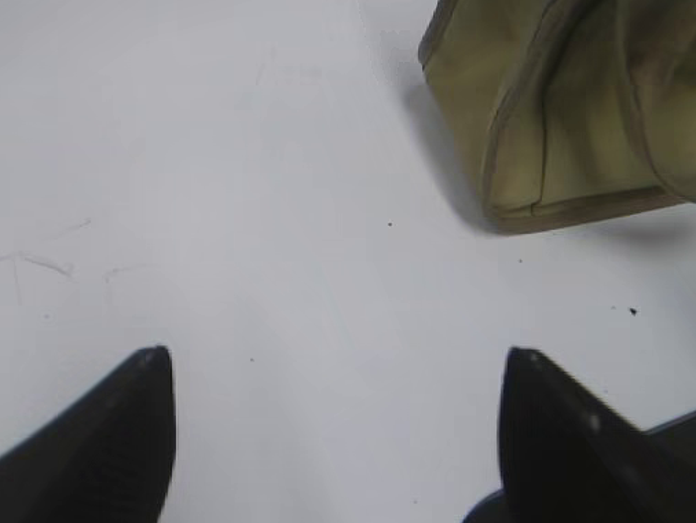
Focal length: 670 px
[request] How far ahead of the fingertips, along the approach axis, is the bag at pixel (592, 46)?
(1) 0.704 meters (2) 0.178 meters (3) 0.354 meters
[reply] (2)
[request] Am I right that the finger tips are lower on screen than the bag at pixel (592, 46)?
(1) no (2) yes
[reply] (2)
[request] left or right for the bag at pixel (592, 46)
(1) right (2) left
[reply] (1)
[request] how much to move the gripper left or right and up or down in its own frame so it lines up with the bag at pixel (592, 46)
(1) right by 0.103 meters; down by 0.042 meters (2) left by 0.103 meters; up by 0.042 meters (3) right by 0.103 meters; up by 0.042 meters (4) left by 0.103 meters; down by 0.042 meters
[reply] (3)
